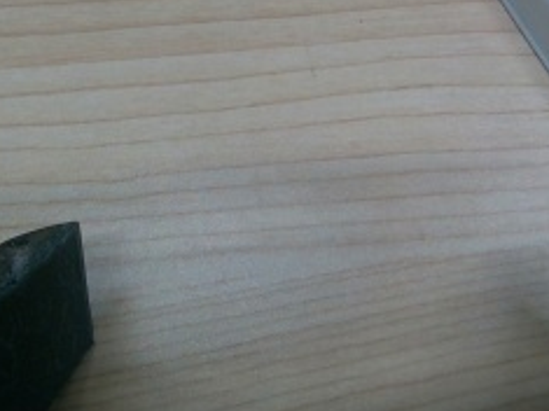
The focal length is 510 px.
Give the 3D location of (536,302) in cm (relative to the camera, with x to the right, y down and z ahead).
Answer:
(5.2, 1.9, 9.8)

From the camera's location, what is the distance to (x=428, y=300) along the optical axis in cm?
9.8

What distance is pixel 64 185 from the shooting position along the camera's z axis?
11.0cm

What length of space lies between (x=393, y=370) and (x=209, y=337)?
0.115ft

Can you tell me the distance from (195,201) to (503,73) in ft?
0.27

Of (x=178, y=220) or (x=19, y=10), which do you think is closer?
(x=178, y=220)

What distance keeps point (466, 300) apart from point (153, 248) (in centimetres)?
6.3

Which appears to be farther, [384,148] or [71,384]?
[384,148]

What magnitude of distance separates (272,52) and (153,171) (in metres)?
0.04

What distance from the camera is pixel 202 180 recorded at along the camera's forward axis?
0.11 m

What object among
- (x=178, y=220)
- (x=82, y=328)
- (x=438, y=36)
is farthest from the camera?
(x=438, y=36)

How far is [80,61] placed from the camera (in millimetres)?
126

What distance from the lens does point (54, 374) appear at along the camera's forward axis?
0.242 feet

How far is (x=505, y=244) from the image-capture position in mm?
104

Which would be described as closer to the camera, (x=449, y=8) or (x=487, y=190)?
(x=487, y=190)

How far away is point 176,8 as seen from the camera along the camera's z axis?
13.4 centimetres

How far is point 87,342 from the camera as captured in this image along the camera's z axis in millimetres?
89

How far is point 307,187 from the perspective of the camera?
0.11 m

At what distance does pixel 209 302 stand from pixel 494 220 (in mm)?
62

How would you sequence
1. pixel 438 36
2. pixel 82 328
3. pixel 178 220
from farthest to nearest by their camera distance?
pixel 438 36
pixel 178 220
pixel 82 328

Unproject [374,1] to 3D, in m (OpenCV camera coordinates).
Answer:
(0.027, -0.054, 0.136)

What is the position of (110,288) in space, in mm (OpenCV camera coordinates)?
(-32, 16, 99)

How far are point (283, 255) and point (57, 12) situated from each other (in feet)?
0.29
